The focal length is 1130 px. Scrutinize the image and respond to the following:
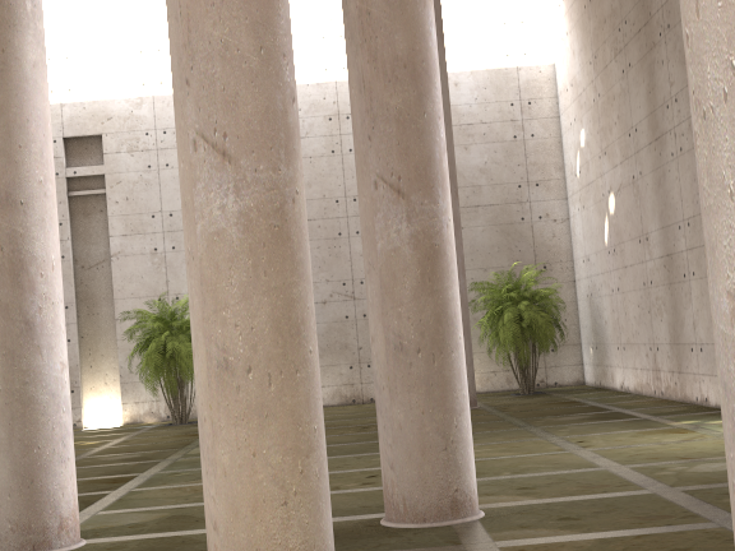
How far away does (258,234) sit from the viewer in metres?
6.92

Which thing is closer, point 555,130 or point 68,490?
point 68,490

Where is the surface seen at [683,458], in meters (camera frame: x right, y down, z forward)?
(3.41, 1.98, 12.21)

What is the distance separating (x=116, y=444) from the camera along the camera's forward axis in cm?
2168

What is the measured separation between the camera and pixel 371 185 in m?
9.51

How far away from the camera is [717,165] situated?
126 inches

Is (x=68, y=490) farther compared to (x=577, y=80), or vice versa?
(x=577, y=80)

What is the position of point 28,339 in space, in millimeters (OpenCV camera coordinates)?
(-2864, 545, 9574)

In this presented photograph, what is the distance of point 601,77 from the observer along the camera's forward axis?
2417 cm

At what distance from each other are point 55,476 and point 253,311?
12.0ft

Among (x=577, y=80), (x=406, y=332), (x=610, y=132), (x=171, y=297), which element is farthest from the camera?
(x=171, y=297)

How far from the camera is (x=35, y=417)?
954cm

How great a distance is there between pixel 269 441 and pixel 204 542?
292 cm

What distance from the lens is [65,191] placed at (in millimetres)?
28615

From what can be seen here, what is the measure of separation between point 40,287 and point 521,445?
7.51 metres

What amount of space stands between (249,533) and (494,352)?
72.5 ft

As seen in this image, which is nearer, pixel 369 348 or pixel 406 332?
pixel 406 332

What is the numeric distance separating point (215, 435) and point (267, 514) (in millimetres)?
579

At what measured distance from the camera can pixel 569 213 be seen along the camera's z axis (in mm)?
28706

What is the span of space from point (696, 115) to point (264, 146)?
4016mm

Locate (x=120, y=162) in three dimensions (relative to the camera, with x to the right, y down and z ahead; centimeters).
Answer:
(-625, -286, 2869)

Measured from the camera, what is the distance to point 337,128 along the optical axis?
28825 millimetres

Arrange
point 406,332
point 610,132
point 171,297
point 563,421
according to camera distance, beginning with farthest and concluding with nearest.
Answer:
1. point 171,297
2. point 610,132
3. point 563,421
4. point 406,332
